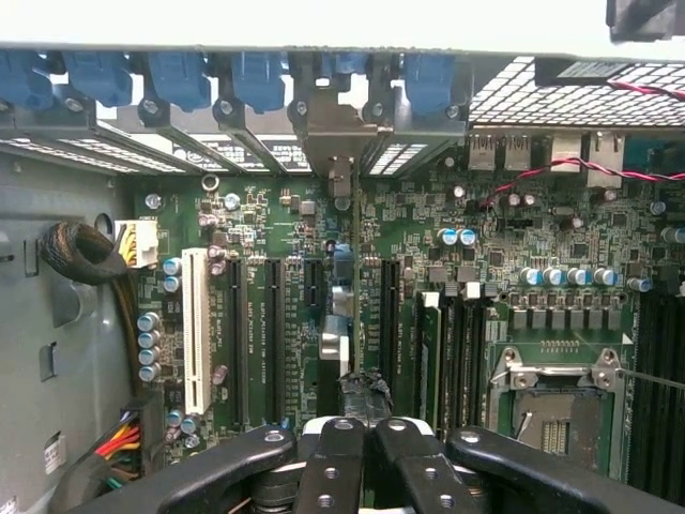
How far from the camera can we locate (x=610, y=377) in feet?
0.751

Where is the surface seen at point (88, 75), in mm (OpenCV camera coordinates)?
(-62, -45, 101)

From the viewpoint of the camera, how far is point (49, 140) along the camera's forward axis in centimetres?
12.9

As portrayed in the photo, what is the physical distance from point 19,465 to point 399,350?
17.1 centimetres

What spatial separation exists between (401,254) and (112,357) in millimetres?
160

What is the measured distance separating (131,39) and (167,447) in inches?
8.65

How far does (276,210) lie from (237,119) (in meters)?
0.111

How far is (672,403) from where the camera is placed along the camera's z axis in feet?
0.770

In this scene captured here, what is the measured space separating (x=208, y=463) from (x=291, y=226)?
0.150m

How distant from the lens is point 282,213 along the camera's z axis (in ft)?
0.737

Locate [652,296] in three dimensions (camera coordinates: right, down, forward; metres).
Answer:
(0.170, 0.019, 0.229)

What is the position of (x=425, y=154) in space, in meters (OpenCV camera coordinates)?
(0.030, -0.038, 0.150)

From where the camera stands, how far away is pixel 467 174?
218 mm

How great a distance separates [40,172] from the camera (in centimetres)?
16.2

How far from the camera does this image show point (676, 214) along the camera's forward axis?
227 mm

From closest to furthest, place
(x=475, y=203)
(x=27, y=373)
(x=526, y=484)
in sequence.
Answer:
(x=526, y=484) < (x=27, y=373) < (x=475, y=203)

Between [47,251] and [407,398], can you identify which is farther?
[407,398]

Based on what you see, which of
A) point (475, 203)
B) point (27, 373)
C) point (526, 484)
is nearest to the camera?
point (526, 484)

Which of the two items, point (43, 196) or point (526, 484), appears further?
point (43, 196)

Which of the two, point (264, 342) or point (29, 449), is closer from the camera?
point (29, 449)

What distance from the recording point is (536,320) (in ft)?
0.743

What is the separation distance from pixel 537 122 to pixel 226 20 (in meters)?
0.156

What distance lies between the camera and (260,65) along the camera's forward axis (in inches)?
3.89
